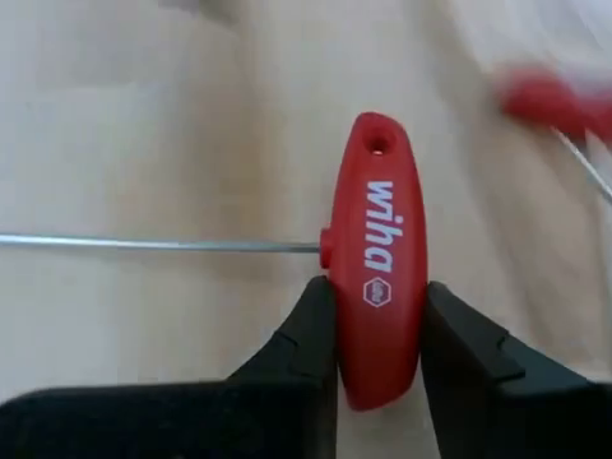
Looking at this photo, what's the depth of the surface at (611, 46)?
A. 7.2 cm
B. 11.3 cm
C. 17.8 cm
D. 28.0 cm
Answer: C.
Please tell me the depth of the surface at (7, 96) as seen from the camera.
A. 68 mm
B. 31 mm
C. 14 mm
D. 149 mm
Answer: D.
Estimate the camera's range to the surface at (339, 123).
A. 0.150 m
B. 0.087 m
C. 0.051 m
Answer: A.
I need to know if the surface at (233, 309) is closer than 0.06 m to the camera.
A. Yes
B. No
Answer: B.
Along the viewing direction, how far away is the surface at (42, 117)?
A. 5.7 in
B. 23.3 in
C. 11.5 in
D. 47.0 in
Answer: A.
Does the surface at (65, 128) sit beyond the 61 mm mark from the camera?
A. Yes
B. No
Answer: A.
